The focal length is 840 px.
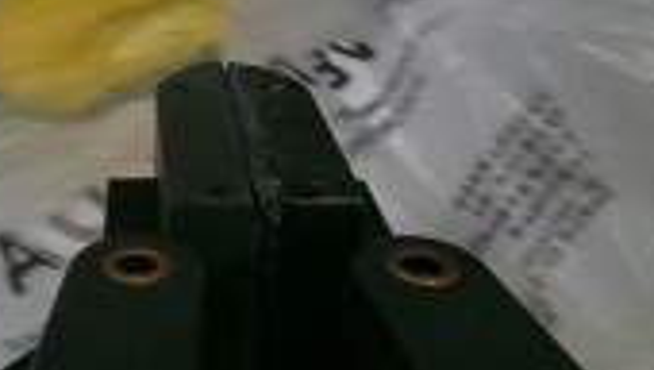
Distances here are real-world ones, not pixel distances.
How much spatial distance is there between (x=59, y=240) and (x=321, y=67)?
0.283ft

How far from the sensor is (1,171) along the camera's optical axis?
18.4 cm

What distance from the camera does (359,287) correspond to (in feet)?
0.252

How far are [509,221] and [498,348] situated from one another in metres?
0.158

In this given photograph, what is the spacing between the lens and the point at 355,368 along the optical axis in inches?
3.22

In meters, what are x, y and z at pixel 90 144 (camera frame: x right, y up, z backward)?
(-0.057, 0.009, -0.195)

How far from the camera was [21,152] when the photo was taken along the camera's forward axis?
18.8 centimetres

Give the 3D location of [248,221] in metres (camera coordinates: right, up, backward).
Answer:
(-0.008, -0.004, -0.083)

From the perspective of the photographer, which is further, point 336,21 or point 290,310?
point 336,21

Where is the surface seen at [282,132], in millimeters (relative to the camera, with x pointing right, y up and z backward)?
(-5, 6, -95)

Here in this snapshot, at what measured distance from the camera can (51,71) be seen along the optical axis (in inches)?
7.82

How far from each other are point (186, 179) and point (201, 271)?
0.014 metres

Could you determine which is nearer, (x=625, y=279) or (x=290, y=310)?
(x=290, y=310)

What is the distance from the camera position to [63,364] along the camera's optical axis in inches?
2.43

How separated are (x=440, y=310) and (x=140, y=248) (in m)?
0.027

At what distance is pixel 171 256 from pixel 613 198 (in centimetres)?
18.4

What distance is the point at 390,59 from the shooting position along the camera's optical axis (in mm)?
236

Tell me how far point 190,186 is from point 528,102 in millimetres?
173

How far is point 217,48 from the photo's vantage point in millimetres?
220

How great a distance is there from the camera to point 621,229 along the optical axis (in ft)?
0.774
